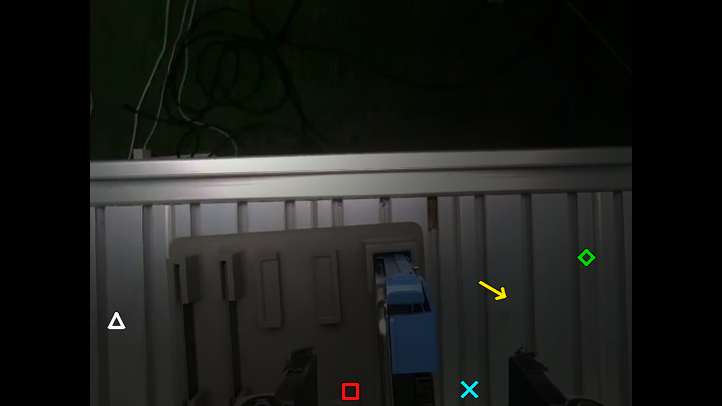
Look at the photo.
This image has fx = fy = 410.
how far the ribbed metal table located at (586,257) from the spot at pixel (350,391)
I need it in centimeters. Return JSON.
{"answer_cm": 22.7}
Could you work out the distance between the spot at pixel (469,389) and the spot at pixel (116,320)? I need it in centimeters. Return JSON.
{"answer_cm": 30.1}
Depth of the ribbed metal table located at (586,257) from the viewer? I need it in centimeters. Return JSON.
{"answer_cm": 33.5}
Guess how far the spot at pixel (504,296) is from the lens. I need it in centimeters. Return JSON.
{"answer_cm": 33.7}
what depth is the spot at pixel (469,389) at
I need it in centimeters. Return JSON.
{"answer_cm": 33.7}
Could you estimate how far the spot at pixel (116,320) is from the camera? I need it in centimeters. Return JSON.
{"answer_cm": 34.5}
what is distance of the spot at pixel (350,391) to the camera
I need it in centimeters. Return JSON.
{"answer_cm": 33.1}
